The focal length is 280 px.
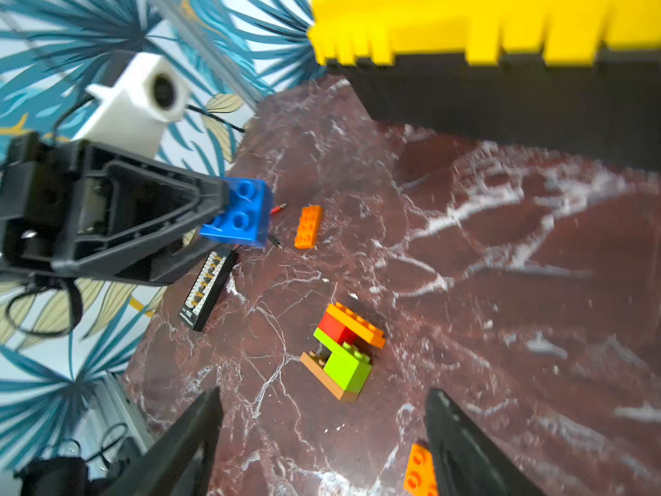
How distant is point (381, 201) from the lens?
0.38 m

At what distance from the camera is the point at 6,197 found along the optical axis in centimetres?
12.5

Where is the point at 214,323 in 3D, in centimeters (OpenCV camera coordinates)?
(-19.9, 12.0, 47.1)

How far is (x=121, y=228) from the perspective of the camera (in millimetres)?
144

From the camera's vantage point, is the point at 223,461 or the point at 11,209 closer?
the point at 11,209

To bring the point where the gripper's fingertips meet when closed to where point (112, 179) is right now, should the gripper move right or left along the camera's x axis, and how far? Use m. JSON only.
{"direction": "left", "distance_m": 0.113}

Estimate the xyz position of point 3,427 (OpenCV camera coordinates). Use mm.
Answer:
(-620, 317, 509)

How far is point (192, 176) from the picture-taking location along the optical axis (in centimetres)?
14.2

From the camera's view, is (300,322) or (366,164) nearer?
(300,322)

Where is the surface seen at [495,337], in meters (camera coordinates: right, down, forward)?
(0.144, 0.072, 0.250)

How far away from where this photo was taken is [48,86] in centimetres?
48.3

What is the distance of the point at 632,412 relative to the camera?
7.60 inches

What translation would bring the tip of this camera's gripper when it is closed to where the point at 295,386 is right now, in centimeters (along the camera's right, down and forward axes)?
(-4.0, 10.6, 24.2)

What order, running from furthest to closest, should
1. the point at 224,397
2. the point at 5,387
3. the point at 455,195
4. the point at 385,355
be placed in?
the point at 5,387
the point at 224,397
the point at 455,195
the point at 385,355

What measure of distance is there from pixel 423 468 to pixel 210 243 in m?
0.23

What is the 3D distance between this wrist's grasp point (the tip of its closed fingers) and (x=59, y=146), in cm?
18.1

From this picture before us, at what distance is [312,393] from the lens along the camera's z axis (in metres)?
0.32

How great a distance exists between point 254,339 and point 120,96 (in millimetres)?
319

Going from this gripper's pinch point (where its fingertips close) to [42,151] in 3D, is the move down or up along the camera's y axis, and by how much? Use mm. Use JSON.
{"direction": "up", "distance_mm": 95}

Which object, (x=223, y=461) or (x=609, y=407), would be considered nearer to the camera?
(x=609, y=407)

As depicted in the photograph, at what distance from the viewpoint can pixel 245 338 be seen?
1.367ft

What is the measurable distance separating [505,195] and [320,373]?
0.842ft

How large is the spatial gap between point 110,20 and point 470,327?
0.80 meters

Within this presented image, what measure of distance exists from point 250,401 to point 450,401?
34.6 centimetres

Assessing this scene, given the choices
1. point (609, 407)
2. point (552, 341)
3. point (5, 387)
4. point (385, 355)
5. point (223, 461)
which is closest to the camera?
point (609, 407)

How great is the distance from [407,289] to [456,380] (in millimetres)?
93

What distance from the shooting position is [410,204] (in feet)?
1.15
